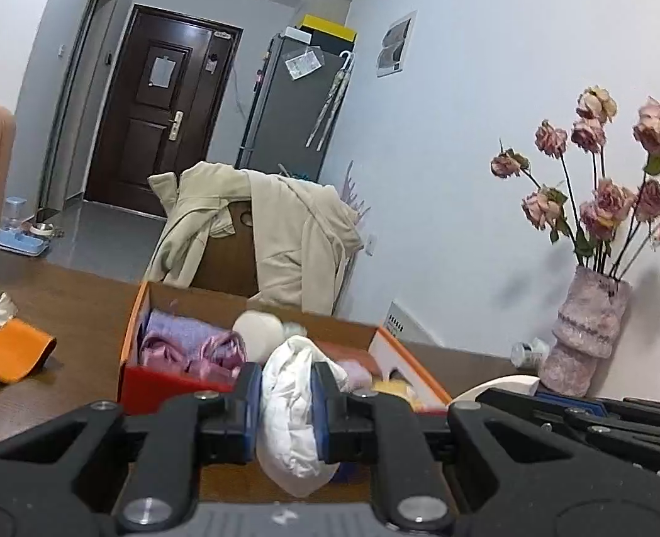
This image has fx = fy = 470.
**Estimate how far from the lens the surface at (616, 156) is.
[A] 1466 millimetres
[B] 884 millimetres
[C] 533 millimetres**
B

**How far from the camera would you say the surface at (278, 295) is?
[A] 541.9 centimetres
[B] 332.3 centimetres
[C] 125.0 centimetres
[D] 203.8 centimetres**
C

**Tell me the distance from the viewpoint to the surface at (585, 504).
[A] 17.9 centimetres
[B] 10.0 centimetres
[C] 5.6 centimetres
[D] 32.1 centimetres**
C

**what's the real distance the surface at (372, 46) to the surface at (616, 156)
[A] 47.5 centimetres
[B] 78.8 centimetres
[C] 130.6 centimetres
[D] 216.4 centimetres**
D

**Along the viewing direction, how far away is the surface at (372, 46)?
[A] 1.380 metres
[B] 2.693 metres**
B

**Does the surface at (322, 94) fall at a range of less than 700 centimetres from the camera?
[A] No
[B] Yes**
B

